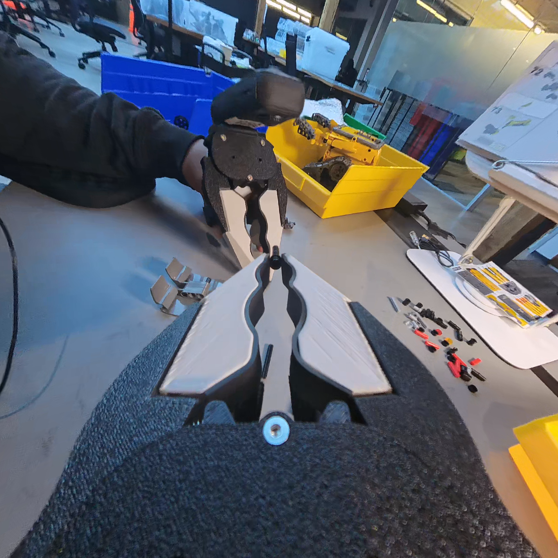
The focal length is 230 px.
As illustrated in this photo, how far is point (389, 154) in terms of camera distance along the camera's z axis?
1.829 ft

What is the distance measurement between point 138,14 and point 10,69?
4.627m

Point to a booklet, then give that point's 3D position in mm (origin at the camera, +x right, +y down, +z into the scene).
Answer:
[501, 293], at (374, 24, 394)

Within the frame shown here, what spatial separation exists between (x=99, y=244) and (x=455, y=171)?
6.105m

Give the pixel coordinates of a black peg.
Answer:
[275, 256]

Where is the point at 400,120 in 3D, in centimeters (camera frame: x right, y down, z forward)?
(237.6, -311.2, 459.6)

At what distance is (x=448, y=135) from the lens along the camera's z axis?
3.926 metres

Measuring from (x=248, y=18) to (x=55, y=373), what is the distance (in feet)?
23.570

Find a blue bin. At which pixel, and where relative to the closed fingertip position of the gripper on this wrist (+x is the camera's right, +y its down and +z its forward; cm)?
[157, 81], offset (-25.3, -39.4, 33.3)

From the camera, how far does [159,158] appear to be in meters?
0.289

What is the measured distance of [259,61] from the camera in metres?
3.893

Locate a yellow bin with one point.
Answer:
[347, 181]

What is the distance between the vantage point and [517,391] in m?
0.263

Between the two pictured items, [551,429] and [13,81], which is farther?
[13,81]

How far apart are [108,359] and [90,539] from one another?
0.542ft

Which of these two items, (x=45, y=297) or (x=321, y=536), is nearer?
(x=321, y=536)

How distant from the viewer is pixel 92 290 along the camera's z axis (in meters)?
0.206

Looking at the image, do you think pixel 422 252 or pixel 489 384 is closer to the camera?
pixel 489 384

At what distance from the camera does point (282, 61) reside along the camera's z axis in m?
3.365

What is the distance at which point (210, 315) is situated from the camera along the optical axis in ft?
0.290

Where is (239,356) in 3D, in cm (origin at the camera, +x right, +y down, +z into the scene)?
(-1.2, 2.4, 7.2)
